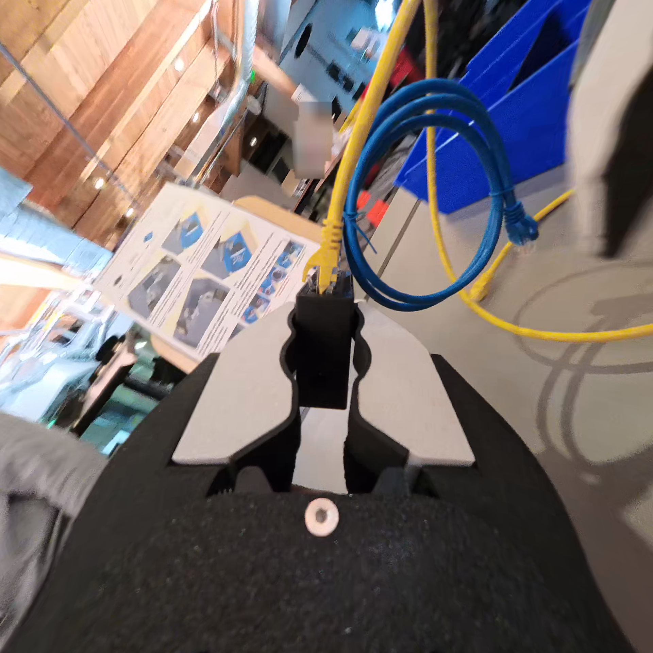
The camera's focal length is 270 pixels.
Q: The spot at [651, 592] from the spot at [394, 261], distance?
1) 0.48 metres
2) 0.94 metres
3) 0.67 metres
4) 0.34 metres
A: 1
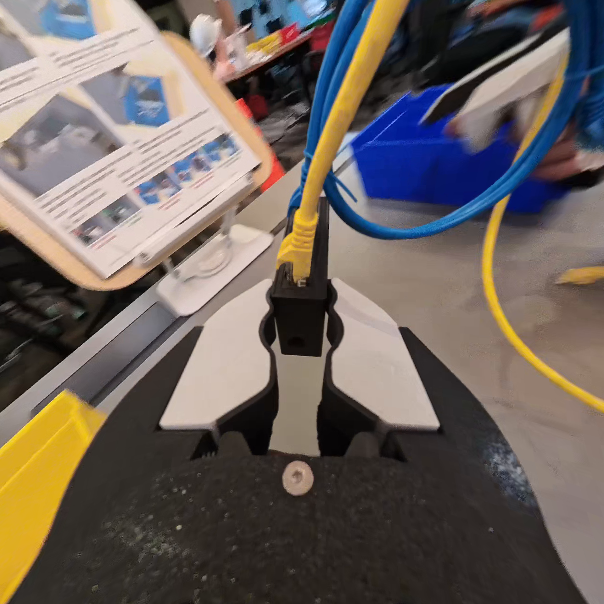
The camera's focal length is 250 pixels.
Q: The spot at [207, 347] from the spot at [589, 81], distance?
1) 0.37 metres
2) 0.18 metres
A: 2
